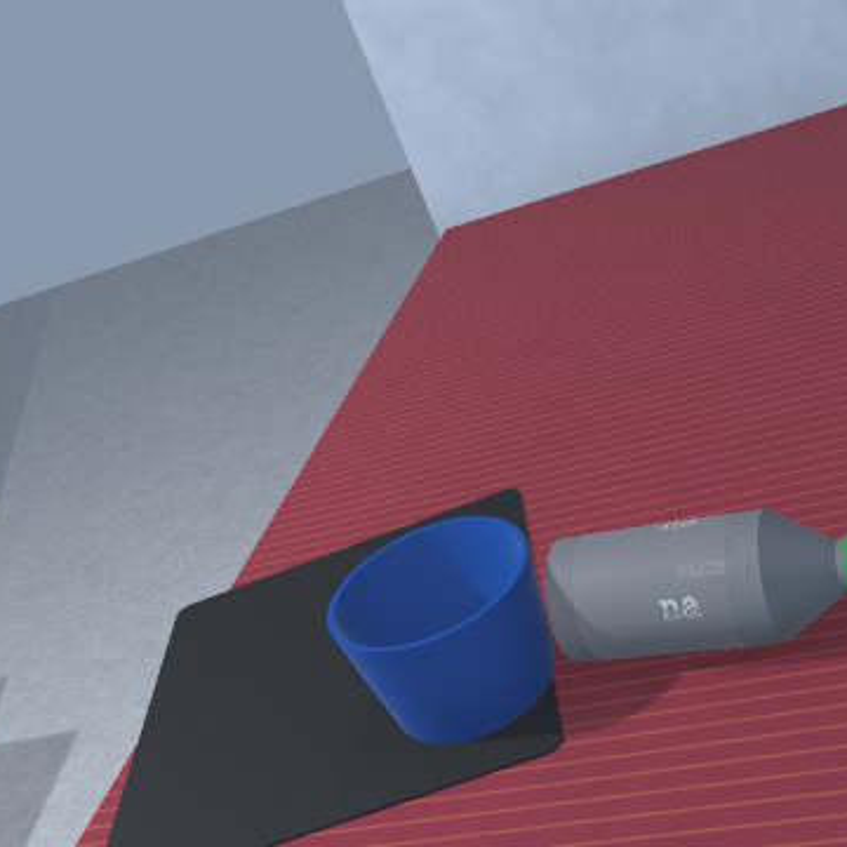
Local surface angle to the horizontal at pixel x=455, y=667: 82 deg
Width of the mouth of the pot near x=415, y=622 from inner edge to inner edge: 4 in
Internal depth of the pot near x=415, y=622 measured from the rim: 3 in
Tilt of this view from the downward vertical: 67 deg
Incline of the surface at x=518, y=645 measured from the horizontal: 82 deg
